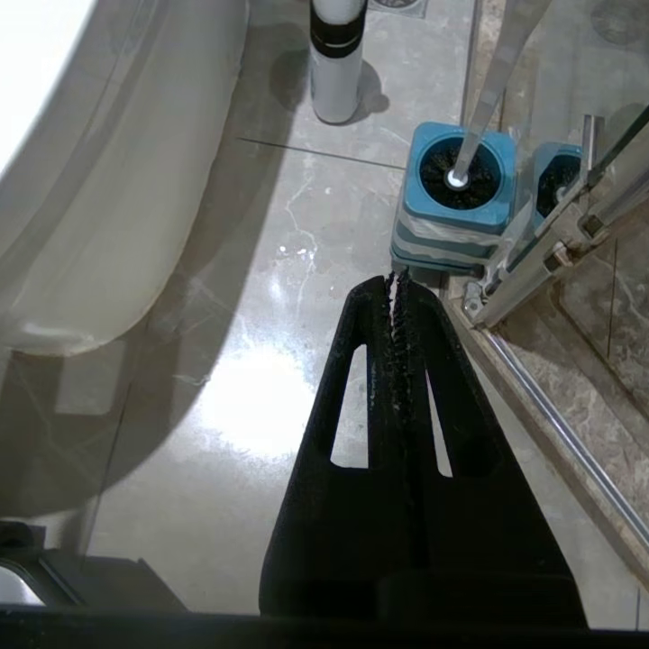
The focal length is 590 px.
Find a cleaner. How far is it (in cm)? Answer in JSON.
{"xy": [327, 28], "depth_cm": 59.7}
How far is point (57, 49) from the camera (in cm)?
31.8
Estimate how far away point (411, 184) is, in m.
0.551
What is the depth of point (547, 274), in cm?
45.9
